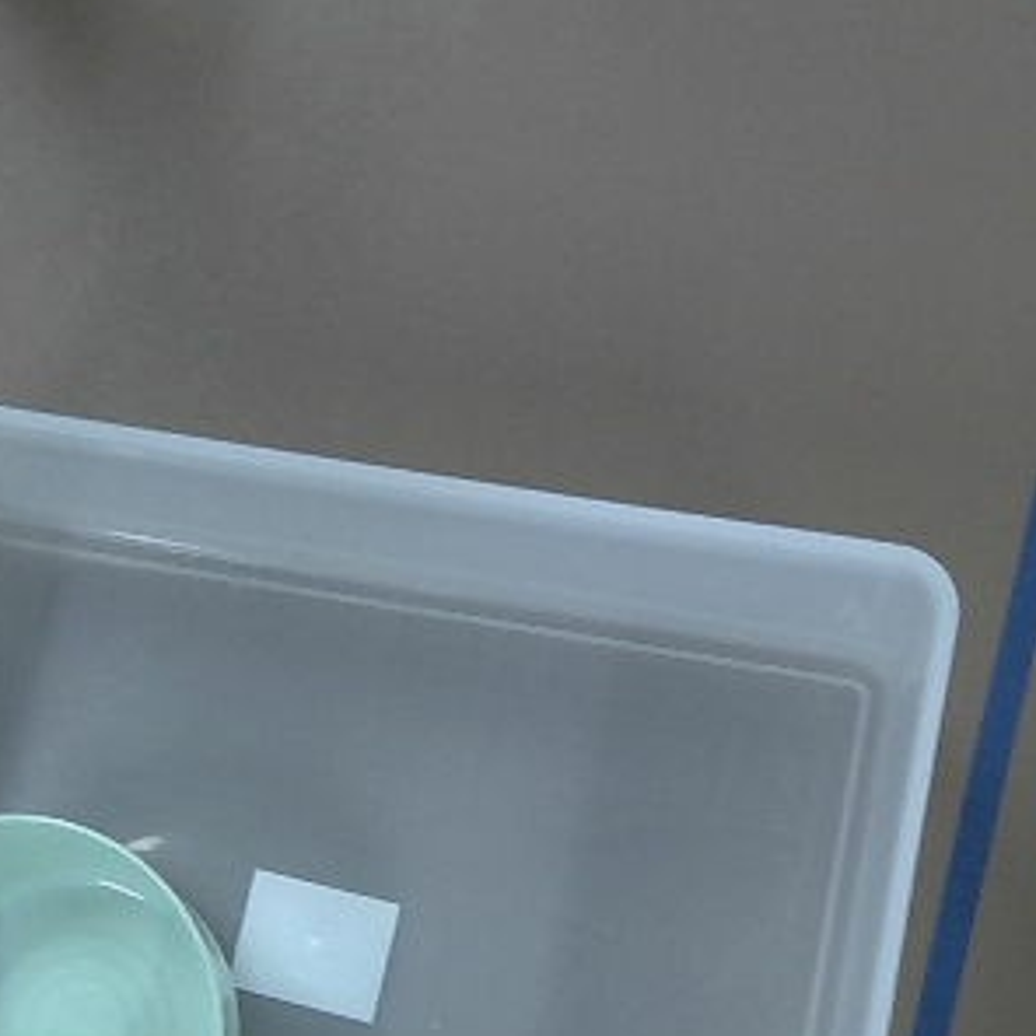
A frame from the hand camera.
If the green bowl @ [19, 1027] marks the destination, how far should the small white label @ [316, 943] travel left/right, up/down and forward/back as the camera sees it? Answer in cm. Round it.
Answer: Left 9 cm; down 3 cm; forward 1 cm.
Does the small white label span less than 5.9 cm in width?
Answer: Yes.
